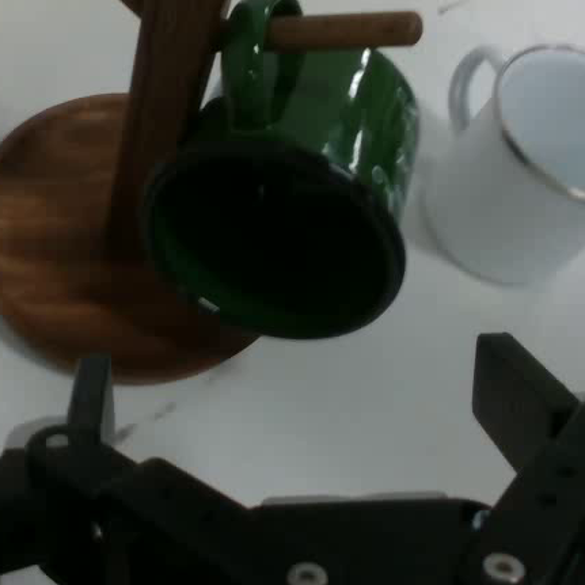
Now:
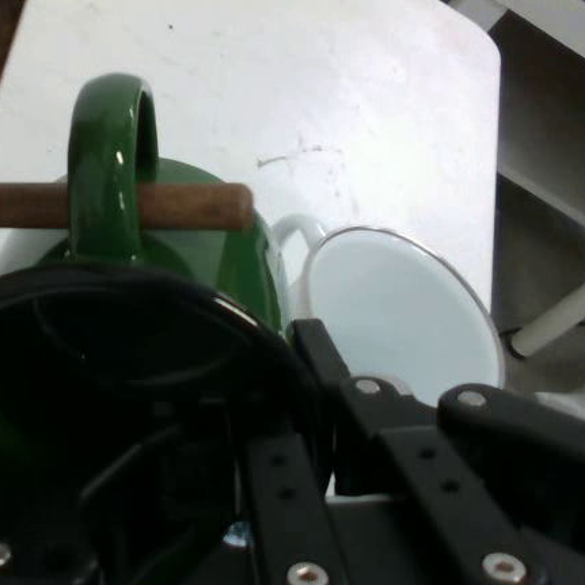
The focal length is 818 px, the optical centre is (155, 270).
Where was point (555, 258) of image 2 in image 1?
out of view
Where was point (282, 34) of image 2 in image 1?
out of view
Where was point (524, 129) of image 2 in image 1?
out of view
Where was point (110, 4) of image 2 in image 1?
out of view
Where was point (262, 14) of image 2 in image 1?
out of view
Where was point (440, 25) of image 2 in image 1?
out of view
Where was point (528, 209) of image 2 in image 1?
out of view
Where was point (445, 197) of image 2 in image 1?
out of view
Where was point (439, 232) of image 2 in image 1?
out of view
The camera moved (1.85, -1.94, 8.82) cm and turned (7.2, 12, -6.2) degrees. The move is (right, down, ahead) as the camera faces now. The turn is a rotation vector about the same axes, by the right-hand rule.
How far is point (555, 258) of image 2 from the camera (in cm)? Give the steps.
Match in image 1: out of view, so can't triangulate
Depth ≈ 147.4 cm
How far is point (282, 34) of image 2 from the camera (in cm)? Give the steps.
Match in image 1: out of view, so can't triangulate
Depth ≈ 50.9 cm
